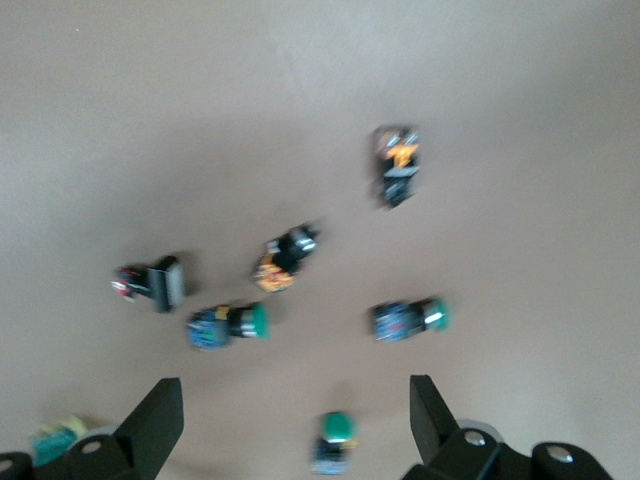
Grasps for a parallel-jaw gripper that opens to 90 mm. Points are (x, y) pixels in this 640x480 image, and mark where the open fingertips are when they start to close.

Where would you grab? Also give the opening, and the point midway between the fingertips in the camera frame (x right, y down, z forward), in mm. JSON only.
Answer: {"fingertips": [[223, 297], [237, 340]], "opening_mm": 55, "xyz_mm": [-100, 85, 420]}

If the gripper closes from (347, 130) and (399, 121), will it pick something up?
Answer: No

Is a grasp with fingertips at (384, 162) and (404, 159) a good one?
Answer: No

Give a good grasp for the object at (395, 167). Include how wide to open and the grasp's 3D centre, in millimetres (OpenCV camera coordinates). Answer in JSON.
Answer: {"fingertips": [[369, 168], [419, 164]], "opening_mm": 50, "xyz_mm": [71, -74, 381]}

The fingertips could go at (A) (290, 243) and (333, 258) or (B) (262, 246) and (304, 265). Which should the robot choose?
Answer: B

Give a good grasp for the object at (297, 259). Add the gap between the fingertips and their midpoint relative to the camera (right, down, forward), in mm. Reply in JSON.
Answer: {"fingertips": [[261, 238], [310, 265]], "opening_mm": 59, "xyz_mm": [-38, 11, 401]}

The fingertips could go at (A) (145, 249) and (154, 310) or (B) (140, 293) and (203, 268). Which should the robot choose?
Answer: A

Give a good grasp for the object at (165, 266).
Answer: [[149, 309], [177, 246]]

